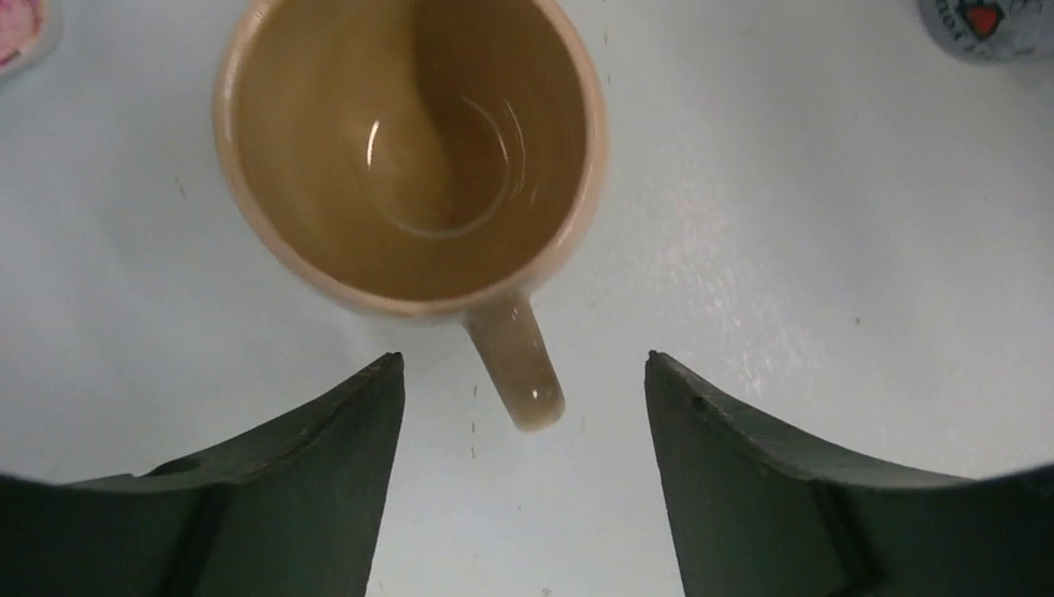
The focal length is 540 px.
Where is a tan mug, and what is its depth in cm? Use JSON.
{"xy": [412, 123], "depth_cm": 20.0}
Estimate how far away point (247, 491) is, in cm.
6.7
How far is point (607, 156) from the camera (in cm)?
21.1
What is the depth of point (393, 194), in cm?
20.2
